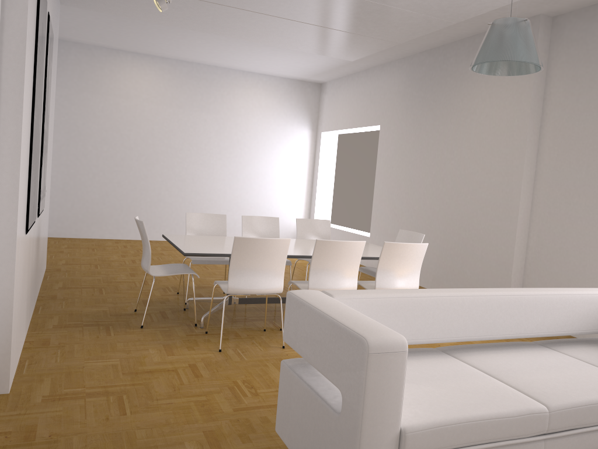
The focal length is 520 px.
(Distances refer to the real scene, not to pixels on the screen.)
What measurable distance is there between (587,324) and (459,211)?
3.81 m

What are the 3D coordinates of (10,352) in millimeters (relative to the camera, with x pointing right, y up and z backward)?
(-1700, -815, -3048)

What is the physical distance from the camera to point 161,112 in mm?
9898

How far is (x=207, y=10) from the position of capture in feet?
20.3

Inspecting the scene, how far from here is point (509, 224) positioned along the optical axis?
6125mm

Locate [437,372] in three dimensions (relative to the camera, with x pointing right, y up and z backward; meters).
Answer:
(0.67, -0.77, -2.51)

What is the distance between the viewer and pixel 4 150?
2.94m

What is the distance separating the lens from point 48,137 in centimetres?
562

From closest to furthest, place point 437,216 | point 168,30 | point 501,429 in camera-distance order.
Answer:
point 501,429 → point 437,216 → point 168,30

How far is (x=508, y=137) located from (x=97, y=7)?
5.30m

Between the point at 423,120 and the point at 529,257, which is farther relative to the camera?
the point at 423,120

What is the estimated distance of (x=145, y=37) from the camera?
845 centimetres

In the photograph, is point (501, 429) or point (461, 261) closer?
point (501, 429)

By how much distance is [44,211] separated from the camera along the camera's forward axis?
564cm

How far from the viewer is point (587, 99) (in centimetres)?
546

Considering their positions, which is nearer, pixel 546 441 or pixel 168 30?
pixel 546 441

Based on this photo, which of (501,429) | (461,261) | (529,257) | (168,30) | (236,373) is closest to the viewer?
(501,429)

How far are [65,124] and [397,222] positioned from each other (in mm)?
6092

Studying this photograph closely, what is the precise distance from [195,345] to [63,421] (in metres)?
1.47

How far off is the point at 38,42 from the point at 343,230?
23.2 feet

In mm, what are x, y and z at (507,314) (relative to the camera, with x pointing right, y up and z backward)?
(1188, -572, -2946)

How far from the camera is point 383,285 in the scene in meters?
4.66

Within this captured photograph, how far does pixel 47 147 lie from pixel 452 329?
4207mm
